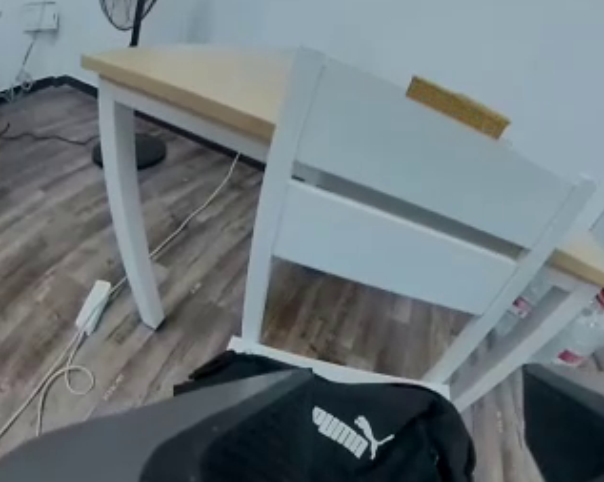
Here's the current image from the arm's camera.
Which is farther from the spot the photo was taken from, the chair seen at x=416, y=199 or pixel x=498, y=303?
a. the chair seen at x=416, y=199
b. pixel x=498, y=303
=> b. pixel x=498, y=303
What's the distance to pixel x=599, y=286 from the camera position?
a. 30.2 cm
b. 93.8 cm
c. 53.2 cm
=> a. 30.2 cm
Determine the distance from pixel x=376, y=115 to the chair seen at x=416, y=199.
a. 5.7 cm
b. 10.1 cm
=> b. 10.1 cm
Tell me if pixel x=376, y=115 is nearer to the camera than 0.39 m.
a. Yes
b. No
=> a. Yes
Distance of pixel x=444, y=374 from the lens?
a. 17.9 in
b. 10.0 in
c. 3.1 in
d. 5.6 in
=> a. 17.9 in
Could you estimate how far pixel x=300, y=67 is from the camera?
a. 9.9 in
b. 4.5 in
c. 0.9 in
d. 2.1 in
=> a. 9.9 in
